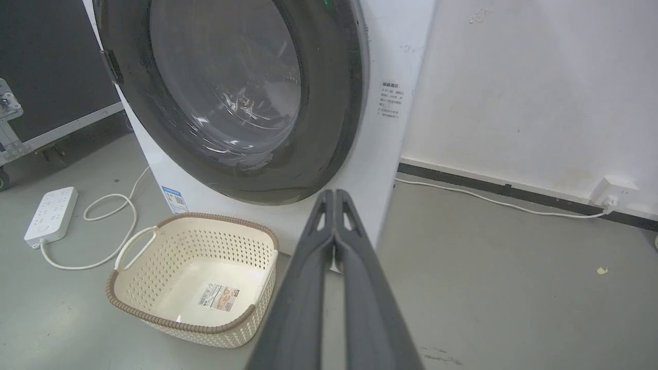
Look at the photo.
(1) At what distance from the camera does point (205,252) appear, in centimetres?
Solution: 66 cm
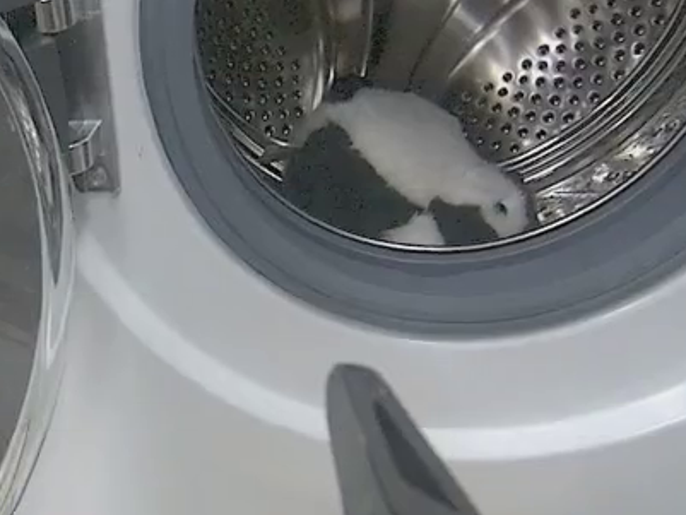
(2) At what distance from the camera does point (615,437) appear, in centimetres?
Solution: 53 cm
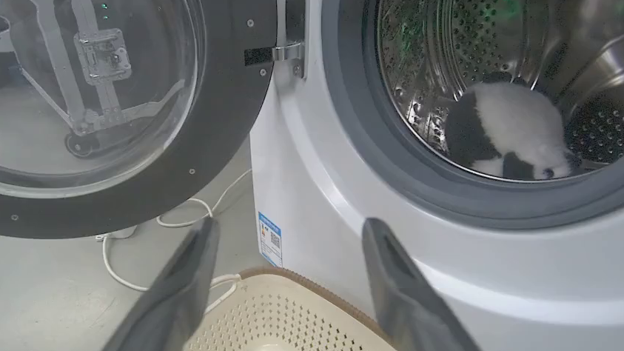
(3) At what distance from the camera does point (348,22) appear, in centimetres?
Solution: 42 cm
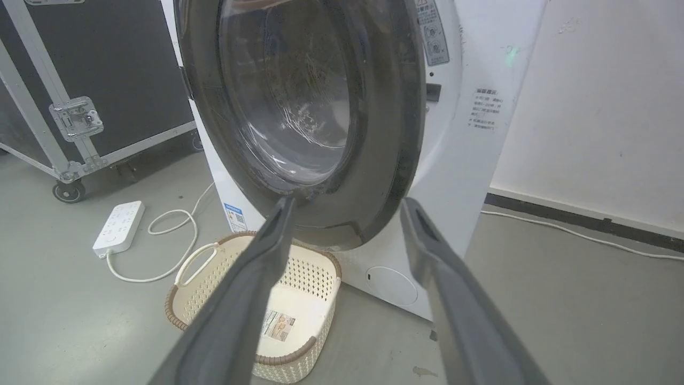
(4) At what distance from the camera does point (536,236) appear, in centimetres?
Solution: 78 cm
